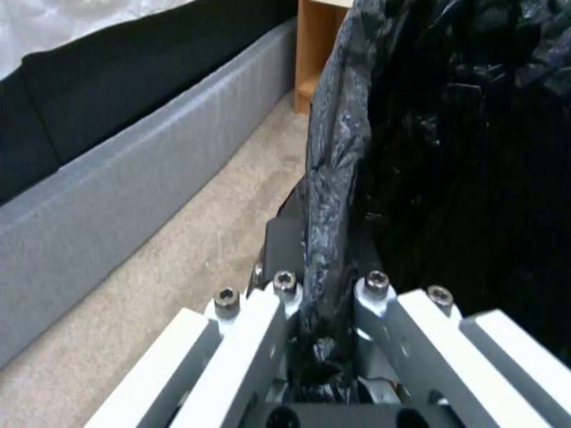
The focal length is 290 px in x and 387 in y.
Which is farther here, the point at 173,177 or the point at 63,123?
the point at 173,177

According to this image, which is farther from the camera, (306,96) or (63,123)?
(306,96)

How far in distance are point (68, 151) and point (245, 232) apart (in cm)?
35.0

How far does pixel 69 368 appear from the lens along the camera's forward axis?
0.467m

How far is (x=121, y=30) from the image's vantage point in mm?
500

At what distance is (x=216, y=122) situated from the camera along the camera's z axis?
742mm

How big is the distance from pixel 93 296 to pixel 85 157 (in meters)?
0.200

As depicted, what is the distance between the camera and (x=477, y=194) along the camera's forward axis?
0.589ft

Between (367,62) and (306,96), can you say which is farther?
(306,96)

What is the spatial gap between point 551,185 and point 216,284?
52.3 cm

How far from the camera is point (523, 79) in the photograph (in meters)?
0.151

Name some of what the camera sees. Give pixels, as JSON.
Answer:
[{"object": "liner", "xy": [332, 179]}]

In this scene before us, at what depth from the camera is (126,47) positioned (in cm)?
51.9

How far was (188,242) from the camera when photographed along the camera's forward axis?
25.32 inches

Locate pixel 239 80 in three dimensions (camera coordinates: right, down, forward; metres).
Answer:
(-0.123, -0.268, 0.789)

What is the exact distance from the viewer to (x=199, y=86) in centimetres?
68.2

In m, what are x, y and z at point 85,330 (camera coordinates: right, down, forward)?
(-0.354, 0.158, 0.506)

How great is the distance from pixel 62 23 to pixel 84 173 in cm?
17.8
